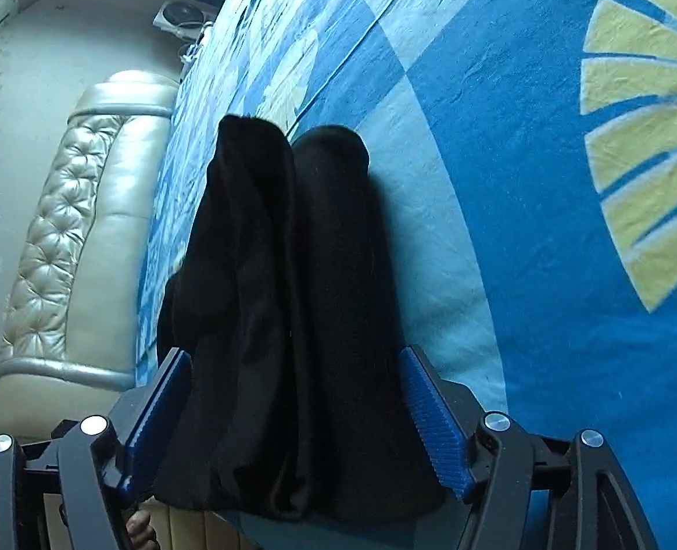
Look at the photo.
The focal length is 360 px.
Tell me how far into the scene the point at [508, 138] sits, measured from the camera. I need it in millimetres. Use a full sentence.
Answer:
Measured from the camera, the point at [508, 138] is 96 millimetres away.
How far off is the point at [406, 45] from the point at [100, 175]? I need it in millimetres. Use a full sentence.
Answer:
A straight line from the point at [100, 175] to the point at [406, 45] would be 1570 millimetres long.
How far do you reckon the point at [307, 466] is from the point at [508, 138]? I need it in millimetres. Use a full sentence.
Answer:
The Euclidean distance from the point at [307, 466] to the point at [508, 138] measures 122 millimetres.
At what distance from the camera does the point at [307, 466] appear? I need it in millimetres. Use a full sentence.
Answer:
The camera is separated from the point at [307, 466] by 106 millimetres.
What is the depth value of the point at [43, 304]? I need it in millimetres. Use a full sentence.
Answer:
The distance from the camera to the point at [43, 304] is 951 millimetres.
